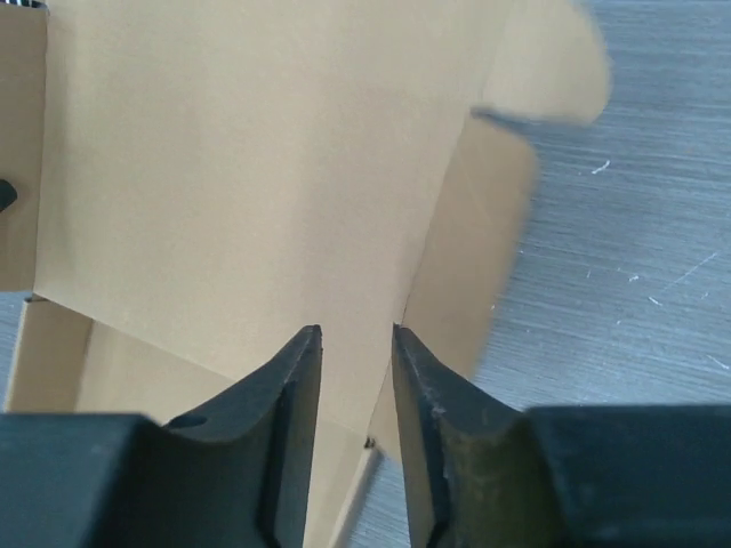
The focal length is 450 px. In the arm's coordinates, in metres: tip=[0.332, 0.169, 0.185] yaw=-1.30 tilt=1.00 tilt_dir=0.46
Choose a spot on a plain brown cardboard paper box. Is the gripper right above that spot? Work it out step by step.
Plain brown cardboard paper box: at (234, 164)
Where the gripper would land: (425, 328)
Offset right in the picture ≈ -0.099 m
Offset up in the picture ≈ 0.096 m
Picture right, in the arm's axes = (cos(yaw), sin(yaw)) = (cos(-1.30), sin(-1.30)) = (0.267, -0.964)
Picture up, in the arm's axes = (-sin(yaw), cos(yaw)) = (0.964, 0.267)
Move = offset right · picture right + offset up · picture up = -0.099 · (0.267, -0.964) + 0.096 · (0.964, 0.267) = (0.066, 0.121) m
New position = tip + move = (0.332, 0.169) + (0.066, 0.121) = (0.398, 0.290) m
Length of the move = √(0.066² + 0.121²) = 0.138 m
Lined up (within 0.02 m)? 0.138 ≥ 0.02, so no
